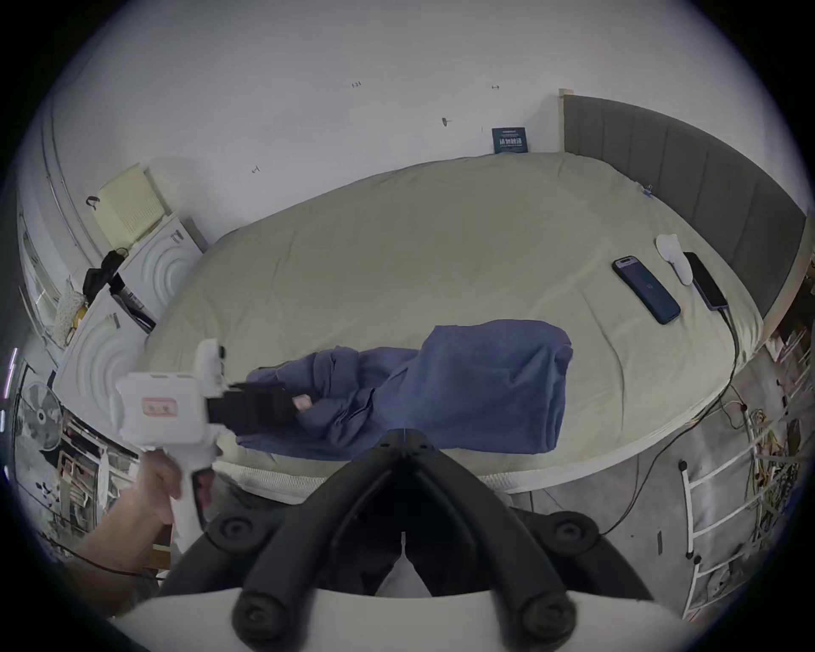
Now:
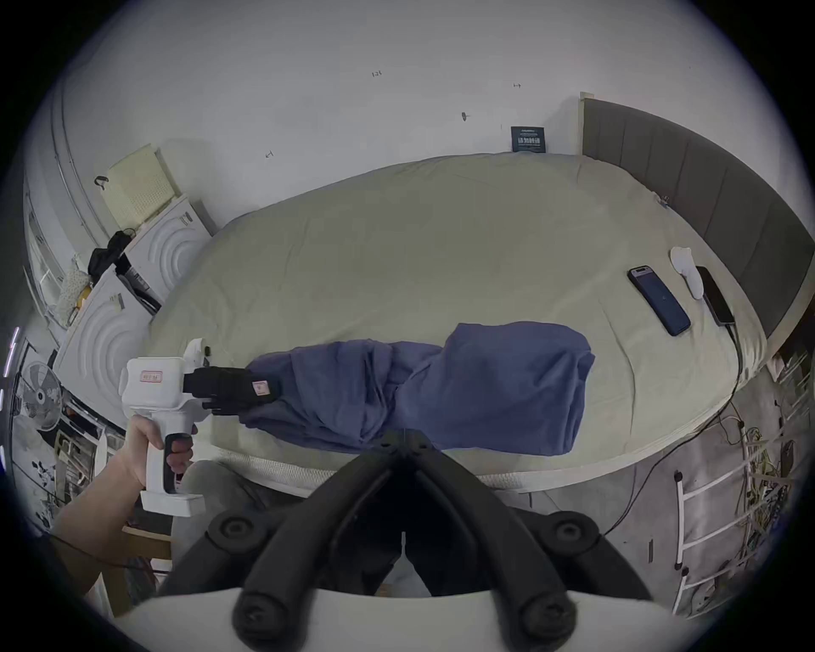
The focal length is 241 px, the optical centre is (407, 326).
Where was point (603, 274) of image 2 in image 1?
[586, 267]
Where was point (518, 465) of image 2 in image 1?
[505, 464]
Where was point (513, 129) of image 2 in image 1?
[495, 131]
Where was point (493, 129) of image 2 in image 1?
[473, 132]
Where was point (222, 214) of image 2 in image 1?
[212, 230]
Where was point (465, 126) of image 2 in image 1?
[446, 132]
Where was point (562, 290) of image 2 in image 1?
[543, 286]
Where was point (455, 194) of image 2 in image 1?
[436, 199]
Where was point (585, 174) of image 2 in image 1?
[566, 170]
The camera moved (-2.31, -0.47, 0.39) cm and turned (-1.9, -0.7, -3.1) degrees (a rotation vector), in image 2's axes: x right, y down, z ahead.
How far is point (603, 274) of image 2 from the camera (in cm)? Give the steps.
Match in image 1: (586, 267)
Lens distortion: too large to triangulate
Depth ≈ 32.4 cm
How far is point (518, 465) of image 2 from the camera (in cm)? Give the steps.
Match in image 1: (505, 464)
Lens distortion: too large to triangulate
Depth ≈ 21.6 cm
